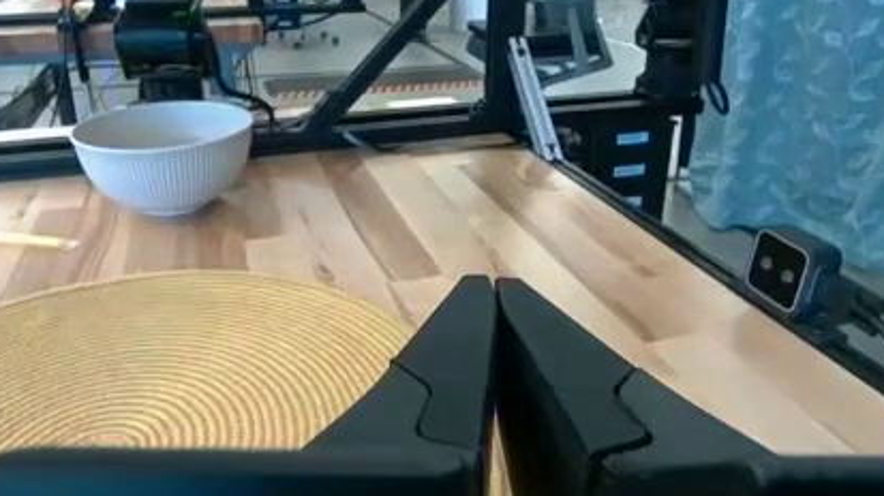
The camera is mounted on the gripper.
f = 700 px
> Check this for me: is the white ribbed bowl at x=180, y=152 narrower than 60 mm? (Y/N)
N.
> If someone slid the round woven yellow placemat at x=193, y=358 over to the white ribbed bowl at x=180, y=152, would it travel up or down in the frame?
up
> Left or right: in which direction does the round woven yellow placemat at x=193, y=358 need to move to be horizontally centred, with the camera kept still?
right
